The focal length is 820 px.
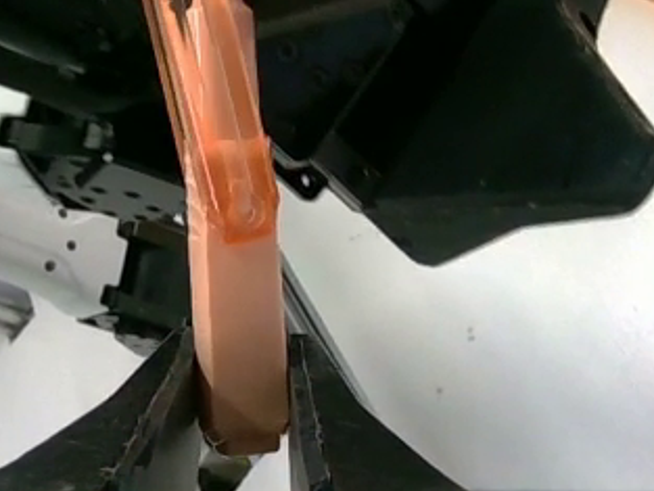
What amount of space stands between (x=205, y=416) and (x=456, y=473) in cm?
41.8

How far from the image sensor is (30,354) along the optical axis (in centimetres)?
84.9

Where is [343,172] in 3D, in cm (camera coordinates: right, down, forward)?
(0.4, -1.7, 18.9)

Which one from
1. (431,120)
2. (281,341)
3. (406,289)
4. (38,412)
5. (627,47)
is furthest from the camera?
(38,412)

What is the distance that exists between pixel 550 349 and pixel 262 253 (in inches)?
15.31

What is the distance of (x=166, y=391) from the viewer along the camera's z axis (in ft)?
0.36

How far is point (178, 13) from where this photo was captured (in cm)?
12.2

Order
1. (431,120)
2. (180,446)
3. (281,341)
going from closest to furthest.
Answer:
1. (180,446)
2. (281,341)
3. (431,120)

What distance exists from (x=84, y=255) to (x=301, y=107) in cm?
36.0

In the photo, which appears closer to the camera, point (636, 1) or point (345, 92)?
point (345, 92)

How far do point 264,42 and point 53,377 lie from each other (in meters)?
0.70

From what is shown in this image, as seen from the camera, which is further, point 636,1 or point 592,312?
point 636,1

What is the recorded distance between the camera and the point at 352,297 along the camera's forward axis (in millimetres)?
594

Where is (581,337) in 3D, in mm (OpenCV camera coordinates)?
(143, 52, 472)

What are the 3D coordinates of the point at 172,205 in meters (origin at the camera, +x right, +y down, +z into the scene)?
(-0.062, -0.016, 0.323)

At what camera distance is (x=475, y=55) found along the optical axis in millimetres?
185

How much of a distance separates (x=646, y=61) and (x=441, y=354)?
219 mm

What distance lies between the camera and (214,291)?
0.12 m

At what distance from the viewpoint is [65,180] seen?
31.9 cm

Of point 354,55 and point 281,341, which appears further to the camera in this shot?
point 354,55

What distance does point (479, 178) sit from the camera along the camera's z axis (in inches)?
5.99

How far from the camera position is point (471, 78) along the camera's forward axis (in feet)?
0.59
